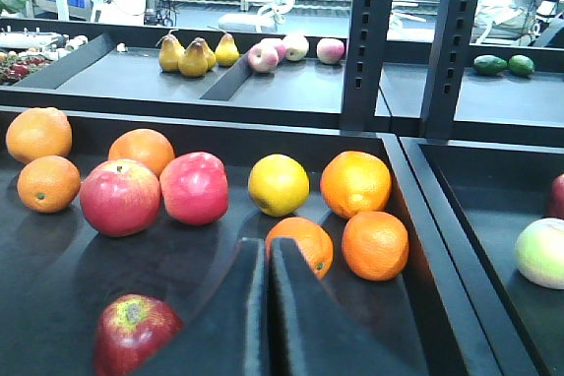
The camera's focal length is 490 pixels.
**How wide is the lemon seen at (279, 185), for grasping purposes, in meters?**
0.080 m

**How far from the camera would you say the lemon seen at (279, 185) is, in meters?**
0.633 m

